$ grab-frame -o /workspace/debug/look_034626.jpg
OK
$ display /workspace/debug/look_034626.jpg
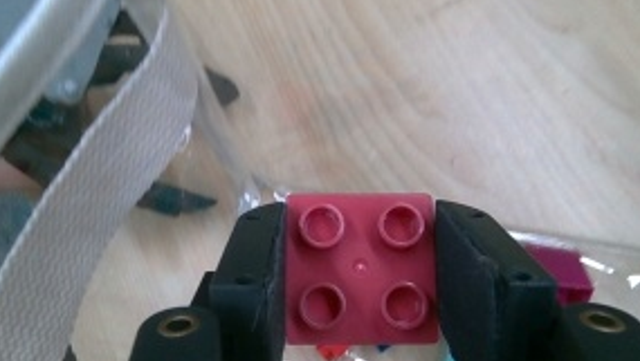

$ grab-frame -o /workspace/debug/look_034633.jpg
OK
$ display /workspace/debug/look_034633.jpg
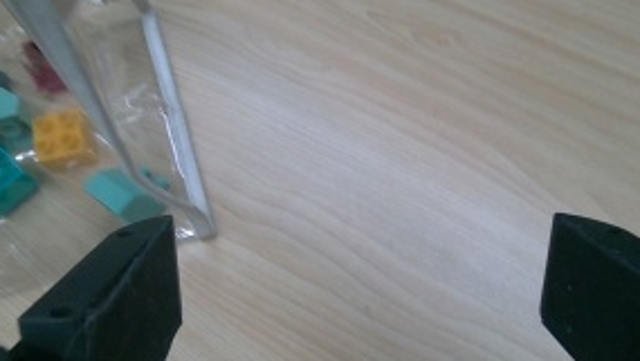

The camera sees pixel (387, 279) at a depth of 10.9 in.
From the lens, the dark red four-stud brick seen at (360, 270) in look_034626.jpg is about 4.4 in away.
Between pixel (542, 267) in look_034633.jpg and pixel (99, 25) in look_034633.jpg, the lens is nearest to pixel (542, 267) in look_034633.jpg.
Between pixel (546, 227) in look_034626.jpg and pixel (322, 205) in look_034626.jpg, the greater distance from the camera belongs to pixel (546, 227) in look_034626.jpg.
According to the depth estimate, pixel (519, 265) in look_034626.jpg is 3.0 in from the camera.
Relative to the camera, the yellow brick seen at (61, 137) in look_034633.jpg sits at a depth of 12.3 in.
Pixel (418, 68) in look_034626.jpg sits 12.2 in from the camera.
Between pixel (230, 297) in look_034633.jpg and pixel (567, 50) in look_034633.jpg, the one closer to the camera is pixel (230, 297) in look_034633.jpg.
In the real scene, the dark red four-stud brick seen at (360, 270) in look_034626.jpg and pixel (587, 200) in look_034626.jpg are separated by 8.5 in, point to point.
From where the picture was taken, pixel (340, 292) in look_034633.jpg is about 10.8 in away.
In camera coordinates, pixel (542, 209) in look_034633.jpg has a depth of 11.5 in.
